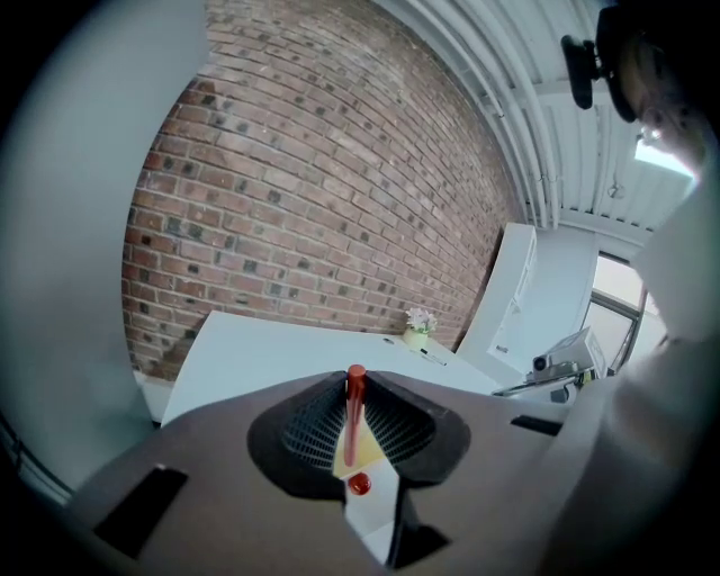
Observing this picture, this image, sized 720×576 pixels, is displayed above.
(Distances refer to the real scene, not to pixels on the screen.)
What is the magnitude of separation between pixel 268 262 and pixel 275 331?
0.228 m

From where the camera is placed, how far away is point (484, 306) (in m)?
1.268

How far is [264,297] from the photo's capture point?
1.785 ft

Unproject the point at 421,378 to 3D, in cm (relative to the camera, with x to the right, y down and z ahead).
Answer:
(23.1, 33.5, 55.8)

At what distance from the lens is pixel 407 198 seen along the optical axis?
700 mm

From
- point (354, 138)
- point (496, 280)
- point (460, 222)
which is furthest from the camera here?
point (496, 280)

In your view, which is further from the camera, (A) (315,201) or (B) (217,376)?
(A) (315,201)

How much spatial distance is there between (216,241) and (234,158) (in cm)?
25.9

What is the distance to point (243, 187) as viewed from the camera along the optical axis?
1.338 feet

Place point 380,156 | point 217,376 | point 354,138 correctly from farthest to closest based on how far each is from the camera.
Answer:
point 380,156, point 354,138, point 217,376

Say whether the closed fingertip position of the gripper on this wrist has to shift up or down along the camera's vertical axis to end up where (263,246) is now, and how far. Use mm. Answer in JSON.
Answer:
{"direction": "up", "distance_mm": 184}

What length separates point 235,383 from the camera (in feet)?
0.893

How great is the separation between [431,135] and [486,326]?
1.430 m

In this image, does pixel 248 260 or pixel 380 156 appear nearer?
pixel 248 260

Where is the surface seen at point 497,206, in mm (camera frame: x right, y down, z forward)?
(1240, -723, 1174)

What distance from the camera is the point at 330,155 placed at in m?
0.494

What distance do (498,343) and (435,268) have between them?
158.4 centimetres

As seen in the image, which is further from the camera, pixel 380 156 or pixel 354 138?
pixel 380 156

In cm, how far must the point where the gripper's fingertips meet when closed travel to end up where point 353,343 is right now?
56.6

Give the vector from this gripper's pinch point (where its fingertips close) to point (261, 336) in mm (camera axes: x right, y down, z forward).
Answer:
(-298, 95, 348)

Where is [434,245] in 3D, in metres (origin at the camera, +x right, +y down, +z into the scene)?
(0.426, -0.233, 0.885)

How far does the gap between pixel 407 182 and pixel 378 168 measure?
16.6 cm

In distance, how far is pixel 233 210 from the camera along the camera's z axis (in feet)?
1.366

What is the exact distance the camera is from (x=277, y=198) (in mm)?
468

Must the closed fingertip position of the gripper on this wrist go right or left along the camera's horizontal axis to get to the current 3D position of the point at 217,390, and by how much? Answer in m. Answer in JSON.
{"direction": "left", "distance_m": 0.270}

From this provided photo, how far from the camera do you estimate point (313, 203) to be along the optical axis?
1.727 feet

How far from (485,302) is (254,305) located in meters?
1.635
